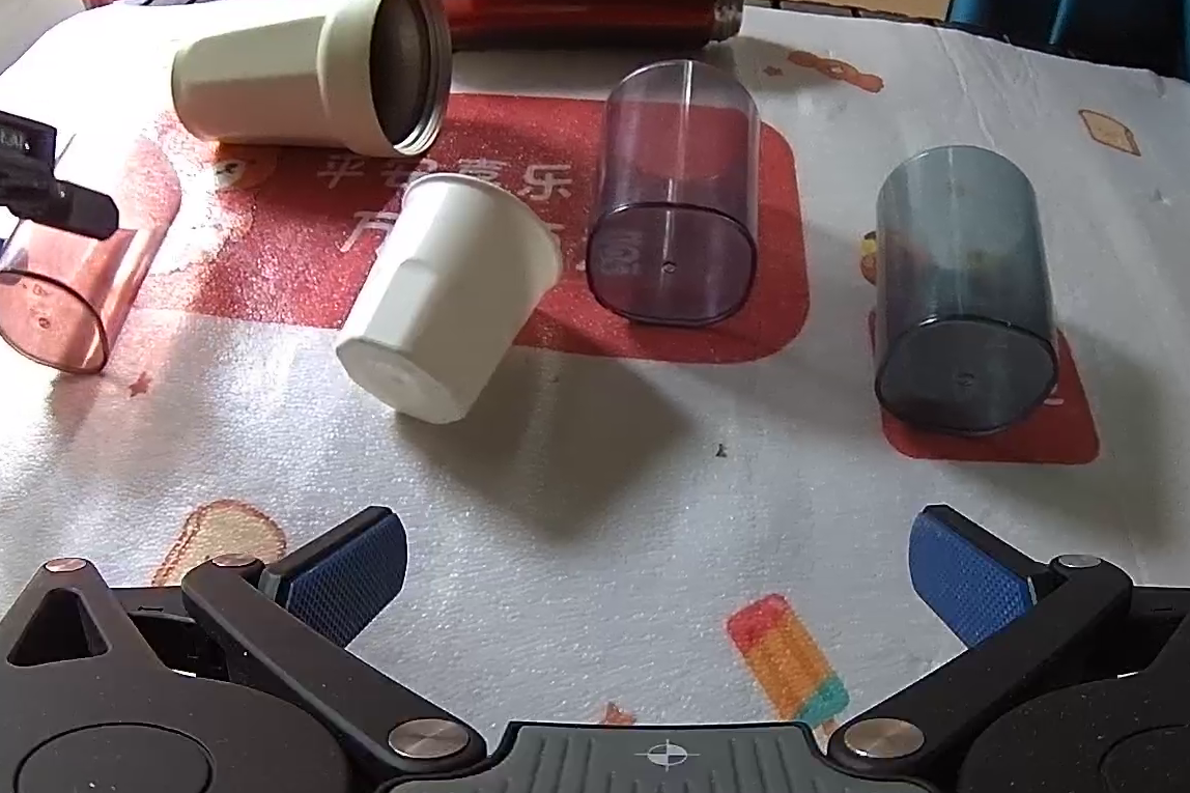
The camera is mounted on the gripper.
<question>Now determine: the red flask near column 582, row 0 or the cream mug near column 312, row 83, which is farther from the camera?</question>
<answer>The red flask.</answer>
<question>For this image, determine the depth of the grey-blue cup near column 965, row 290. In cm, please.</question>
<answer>Approximately 23.5 cm.</answer>
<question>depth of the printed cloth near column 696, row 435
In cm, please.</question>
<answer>Approximately 26.1 cm.</answer>
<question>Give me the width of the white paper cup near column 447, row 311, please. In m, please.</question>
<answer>Approximately 0.054 m.</answer>
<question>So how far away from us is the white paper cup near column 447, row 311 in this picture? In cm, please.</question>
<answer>Approximately 22.9 cm.</answer>
